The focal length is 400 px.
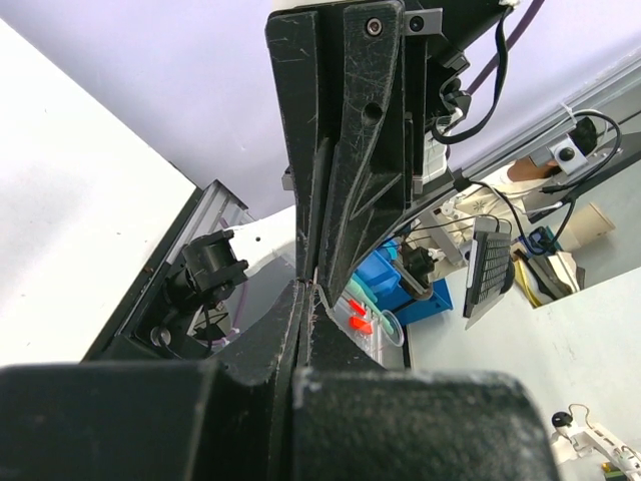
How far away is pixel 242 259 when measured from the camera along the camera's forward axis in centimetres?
51.9

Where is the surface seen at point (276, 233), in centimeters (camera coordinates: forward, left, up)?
(53.3, 5.6, 1.5)

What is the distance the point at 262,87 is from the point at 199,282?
14.88 inches

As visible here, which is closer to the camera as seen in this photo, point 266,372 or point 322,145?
point 266,372

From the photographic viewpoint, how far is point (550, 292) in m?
2.396

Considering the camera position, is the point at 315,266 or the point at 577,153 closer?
the point at 315,266

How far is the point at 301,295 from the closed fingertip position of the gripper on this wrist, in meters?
0.022

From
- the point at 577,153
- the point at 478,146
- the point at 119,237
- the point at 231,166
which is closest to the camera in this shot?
the point at 119,237

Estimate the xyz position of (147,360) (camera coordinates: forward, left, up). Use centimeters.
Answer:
(51.9, 22.6, -15.3)

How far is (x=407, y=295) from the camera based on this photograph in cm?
194.5

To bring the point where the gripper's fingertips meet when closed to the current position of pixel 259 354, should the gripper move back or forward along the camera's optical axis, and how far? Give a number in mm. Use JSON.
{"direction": "back", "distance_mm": 68}

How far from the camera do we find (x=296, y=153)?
6.74 inches

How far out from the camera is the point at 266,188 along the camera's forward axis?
0.829m

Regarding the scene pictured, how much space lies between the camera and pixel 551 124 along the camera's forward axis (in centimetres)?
64.5

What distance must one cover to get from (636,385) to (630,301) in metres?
0.458

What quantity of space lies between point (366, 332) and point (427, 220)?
0.325m

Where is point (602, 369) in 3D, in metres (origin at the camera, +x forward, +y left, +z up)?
(1.948, -1.422, -0.622)

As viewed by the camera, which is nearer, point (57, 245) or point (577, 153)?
point (57, 245)

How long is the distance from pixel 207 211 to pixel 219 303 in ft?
0.630

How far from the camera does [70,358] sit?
0.450 meters

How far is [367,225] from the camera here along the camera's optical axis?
19.5 centimetres

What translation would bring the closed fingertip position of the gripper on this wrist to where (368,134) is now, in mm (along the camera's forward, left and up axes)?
(13, -25, 62)

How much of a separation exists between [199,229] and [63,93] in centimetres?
30.7

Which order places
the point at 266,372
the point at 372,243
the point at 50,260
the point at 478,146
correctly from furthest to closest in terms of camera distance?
the point at 478,146 → the point at 50,260 → the point at 372,243 → the point at 266,372

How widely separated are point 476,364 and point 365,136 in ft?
8.432

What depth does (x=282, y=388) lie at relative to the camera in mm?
41

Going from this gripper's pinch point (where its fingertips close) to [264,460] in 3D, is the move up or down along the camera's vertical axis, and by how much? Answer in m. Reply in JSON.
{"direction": "down", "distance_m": 0.018}
